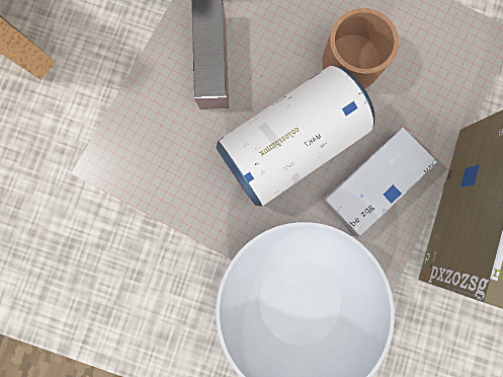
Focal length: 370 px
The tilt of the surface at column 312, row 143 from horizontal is 30 deg.
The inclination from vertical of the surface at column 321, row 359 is 52 deg.
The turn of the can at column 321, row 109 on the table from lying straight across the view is 34 deg.
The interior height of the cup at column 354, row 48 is 3.8 cm.
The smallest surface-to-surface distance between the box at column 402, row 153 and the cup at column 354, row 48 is 5.0 cm.
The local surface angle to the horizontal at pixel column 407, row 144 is 0 deg.
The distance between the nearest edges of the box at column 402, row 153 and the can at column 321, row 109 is 1.8 cm.
